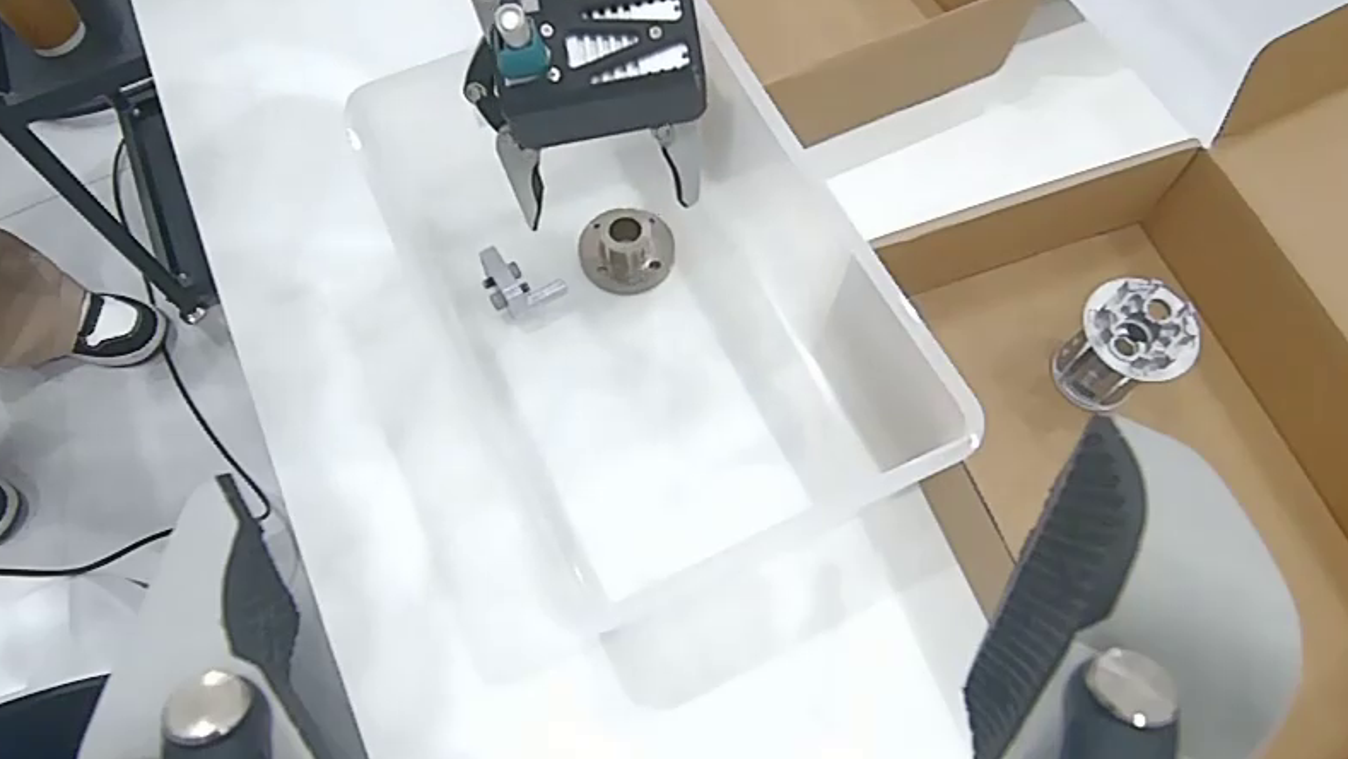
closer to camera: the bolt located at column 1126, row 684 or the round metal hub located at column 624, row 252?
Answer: The bolt
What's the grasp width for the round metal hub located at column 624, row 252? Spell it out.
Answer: Five centimetres
